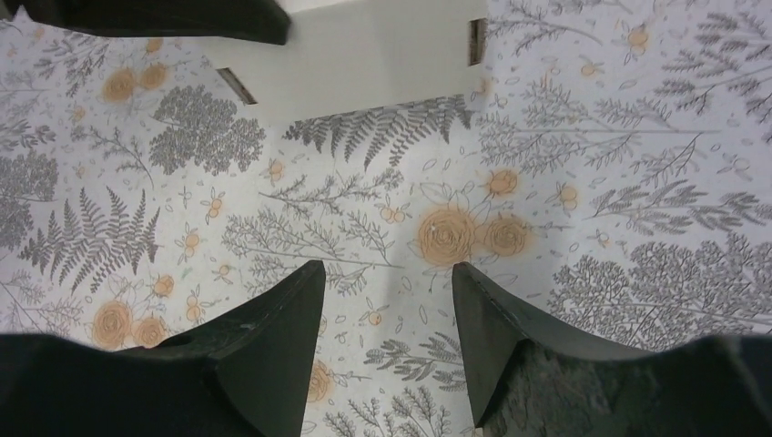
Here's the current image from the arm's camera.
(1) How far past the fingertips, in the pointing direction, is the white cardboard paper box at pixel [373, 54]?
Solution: ~9.7 cm
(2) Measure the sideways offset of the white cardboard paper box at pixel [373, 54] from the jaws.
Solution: left: 0.7 cm
